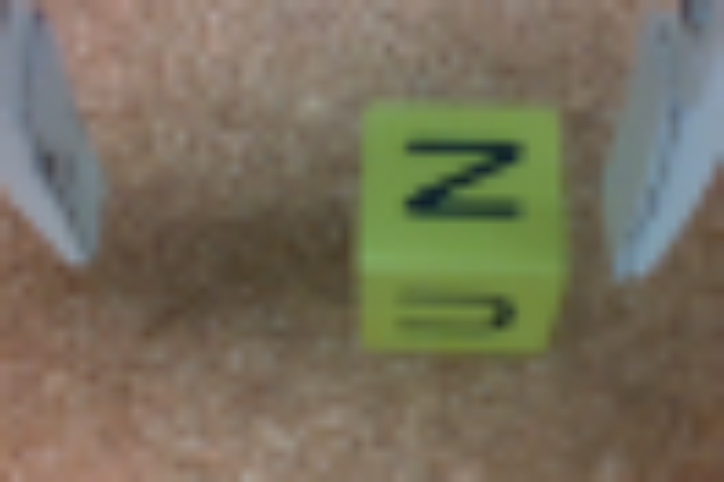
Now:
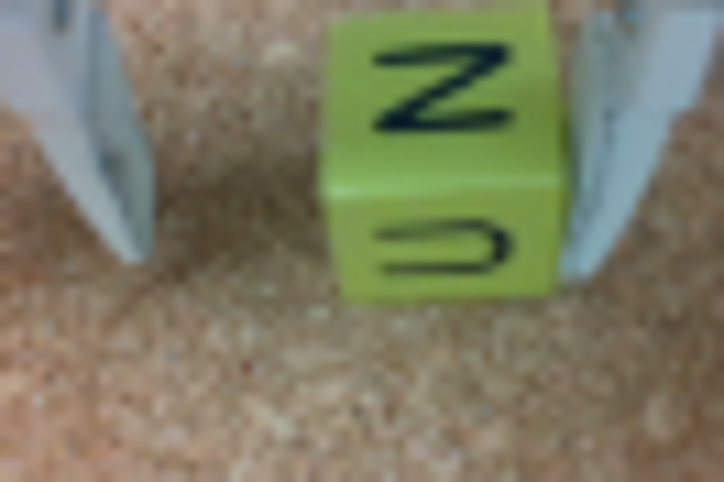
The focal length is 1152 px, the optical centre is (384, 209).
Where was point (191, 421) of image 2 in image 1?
[209, 432]
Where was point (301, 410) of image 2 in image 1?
[304, 433]
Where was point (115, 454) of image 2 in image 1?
[140, 453]
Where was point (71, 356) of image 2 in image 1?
[110, 361]
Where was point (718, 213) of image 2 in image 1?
[682, 300]
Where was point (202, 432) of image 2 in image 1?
[217, 442]
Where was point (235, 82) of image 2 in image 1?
[273, 130]
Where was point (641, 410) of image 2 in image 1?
[596, 466]
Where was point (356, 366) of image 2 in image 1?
[356, 400]
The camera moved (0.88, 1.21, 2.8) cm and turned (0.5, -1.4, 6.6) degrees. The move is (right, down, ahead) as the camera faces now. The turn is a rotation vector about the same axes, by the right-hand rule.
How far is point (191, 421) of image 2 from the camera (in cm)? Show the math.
Match in image 1: (209, 432)
Lens distortion: small
Corrected for the turn = (209, 432) rotated by (-0.5, 1.4, -6.6) degrees = (265, 459)
Shift in x = 265 - 191 = 74 px
Pixels from centre = 265 - 384 = -119 px
Depth = (focal length * move right - pixels from centre * move ahead) / shift = (1152 * 0.88 - (-119) * 2.8) / 74 = (1013.76 - (-333.2)) / 74 = 1346.96 / 74 = 18.2 cm
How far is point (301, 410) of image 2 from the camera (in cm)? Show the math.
Match in image 1: (304, 433)
Lens distortion: small
Corrected for the turn = (304, 433) rotated by (-0.5, 1.4, -6.6) degrees = (359, 449)
Shift in x = 359 - 301 = 58 px
Pixels from centre = 359 - 384 = -25 px
Depth = (focal length * move right - pixels from centre * move ahead) / shift = (1152 * 0.88 - (-25) * 2.8) / 58 = (1013.76 - (-70)) / 58 = 1083.76 / 58 = 18.7 cm
